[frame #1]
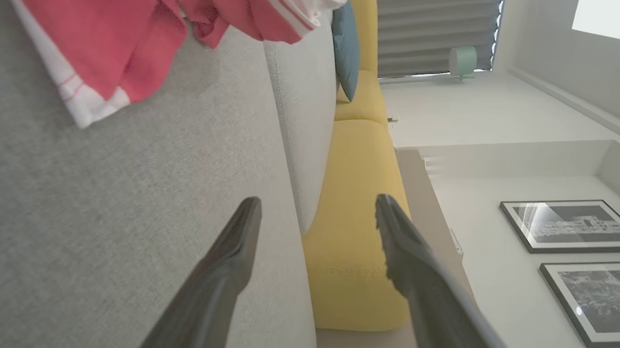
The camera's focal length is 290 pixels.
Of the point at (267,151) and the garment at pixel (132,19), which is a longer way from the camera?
Out of the point at (267,151) and the garment at pixel (132,19), the one further from the camera is the point at (267,151).
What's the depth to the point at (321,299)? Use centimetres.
The distance from the camera to the point at (321,299) is 84.8cm.
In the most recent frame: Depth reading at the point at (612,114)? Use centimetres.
In camera coordinates, the point at (612,114) has a depth of 207.7cm.
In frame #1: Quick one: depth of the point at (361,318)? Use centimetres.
The distance from the camera to the point at (361,318) is 87.1cm.
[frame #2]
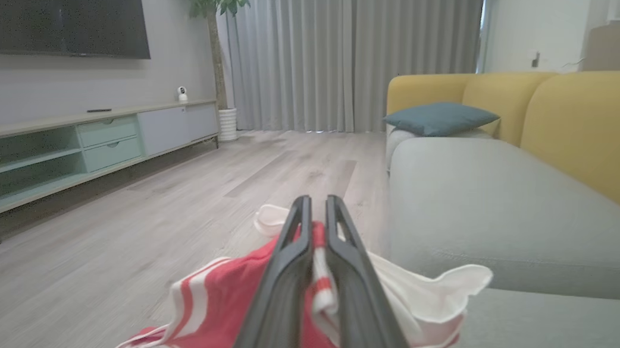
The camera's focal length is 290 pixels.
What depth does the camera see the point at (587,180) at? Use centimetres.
Relative to the camera, the point at (587,180) sits at a depth of 88.8cm.
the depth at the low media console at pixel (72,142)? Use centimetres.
Judging by eye, the low media console at pixel (72,142) is 168.3cm from the camera.
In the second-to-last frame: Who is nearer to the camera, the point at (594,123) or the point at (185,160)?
The nearer to the camera, of the point at (594,123) and the point at (185,160), is the point at (185,160).
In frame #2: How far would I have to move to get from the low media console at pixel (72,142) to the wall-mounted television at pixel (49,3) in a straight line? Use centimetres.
The straight-line distance between the low media console at pixel (72,142) and the wall-mounted television at pixel (49,3) is 87.4cm.
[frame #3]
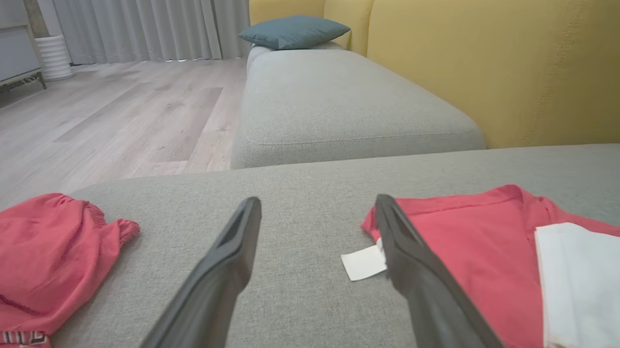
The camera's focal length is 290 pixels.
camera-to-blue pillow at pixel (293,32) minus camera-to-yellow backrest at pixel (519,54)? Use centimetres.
The blue pillow at pixel (293,32) is farther from the camera than the yellow backrest at pixel (519,54) by 96.6cm.
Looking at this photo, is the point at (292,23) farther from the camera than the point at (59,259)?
Yes.
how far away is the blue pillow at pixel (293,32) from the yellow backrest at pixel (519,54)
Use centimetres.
From the yellow backrest at pixel (519,54) to the blue pillow at pixel (293,32) it is 120.7cm.
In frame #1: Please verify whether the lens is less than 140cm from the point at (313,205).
Yes.
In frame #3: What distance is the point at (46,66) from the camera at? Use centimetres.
The depth of the point at (46,66) is 251.5cm.
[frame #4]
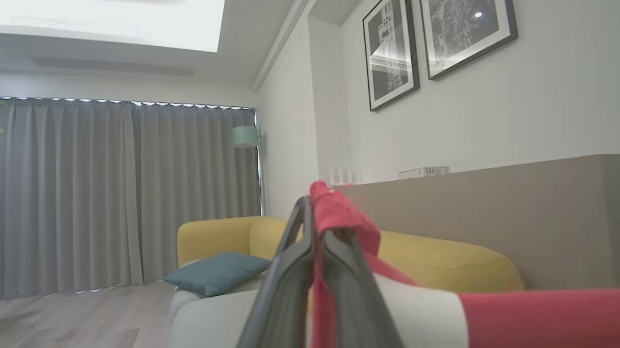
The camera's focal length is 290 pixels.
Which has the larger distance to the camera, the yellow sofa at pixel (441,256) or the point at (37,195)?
Of the pair the yellow sofa at pixel (441,256) and the point at (37,195), the one farther out is the point at (37,195).
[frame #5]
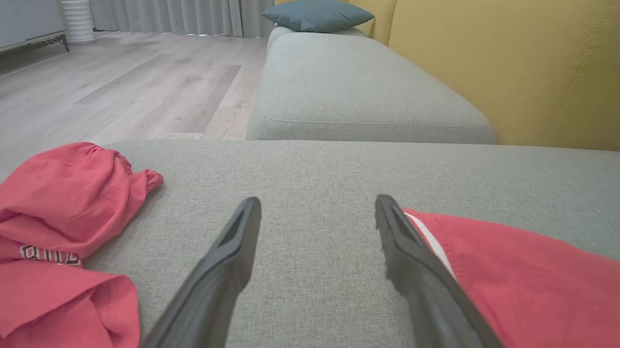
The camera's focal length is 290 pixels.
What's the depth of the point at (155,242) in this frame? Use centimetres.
The point at (155,242) is at a depth of 24.7cm.
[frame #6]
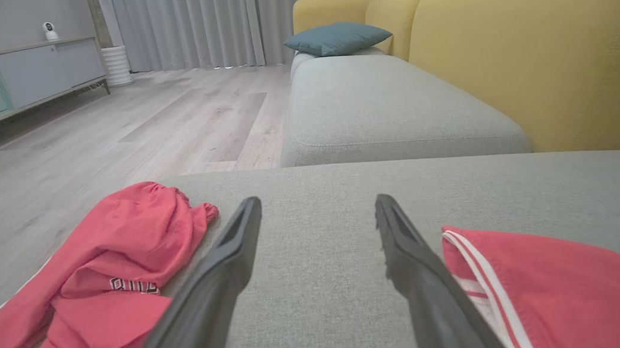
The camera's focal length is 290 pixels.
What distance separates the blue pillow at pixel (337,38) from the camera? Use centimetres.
From the viewpoint of this photo, the blue pillow at pixel (337,38) is 160.9cm away.
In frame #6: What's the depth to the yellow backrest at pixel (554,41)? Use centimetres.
The yellow backrest at pixel (554,41) sits 59.9cm from the camera.
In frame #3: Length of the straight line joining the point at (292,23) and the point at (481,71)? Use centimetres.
In the real scene, the point at (292,23) and the point at (481,71) are separated by 123.1cm, point to point.
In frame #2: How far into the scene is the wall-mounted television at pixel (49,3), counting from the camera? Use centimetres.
Looking through the camera, the wall-mounted television at pixel (49,3) is about 171.7cm away.
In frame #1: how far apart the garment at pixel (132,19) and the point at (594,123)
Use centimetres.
As the crow flies, the garment at pixel (132,19) to the point at (594,123) is 294.7cm.
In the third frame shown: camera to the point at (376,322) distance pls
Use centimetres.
Relative to the camera, the point at (376,322) sits at a depth of 19.7cm.
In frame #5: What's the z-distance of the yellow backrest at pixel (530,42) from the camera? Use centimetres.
The yellow backrest at pixel (530,42) has a depth from the camera of 60.5cm.
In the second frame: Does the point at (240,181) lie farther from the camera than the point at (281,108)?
No.
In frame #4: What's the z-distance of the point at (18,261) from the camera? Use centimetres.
The z-distance from the camera to the point at (18,261) is 285.7cm.
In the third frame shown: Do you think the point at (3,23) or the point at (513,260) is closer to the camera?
Looking at the point at (3,23) and the point at (513,260), the camera sits closer to the point at (513,260).
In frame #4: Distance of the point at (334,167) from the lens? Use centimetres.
From where the picture was taken, the point at (334,167) is about 206.5cm away.
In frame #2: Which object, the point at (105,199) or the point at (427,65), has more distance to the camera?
Comparing the point at (105,199) with the point at (427,65), the object at greater depth is the point at (427,65).
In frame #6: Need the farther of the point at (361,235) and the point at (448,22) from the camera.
Of the two, the point at (361,235) and the point at (448,22), the farther is the point at (448,22).
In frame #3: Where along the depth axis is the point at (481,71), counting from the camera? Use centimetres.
Along the camera's viewing axis, the point at (481,71) is 69.1cm out.
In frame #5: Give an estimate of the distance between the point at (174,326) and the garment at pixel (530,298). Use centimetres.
The Euclidean distance from the point at (174,326) to the garment at pixel (530,298) measures 20.4cm.
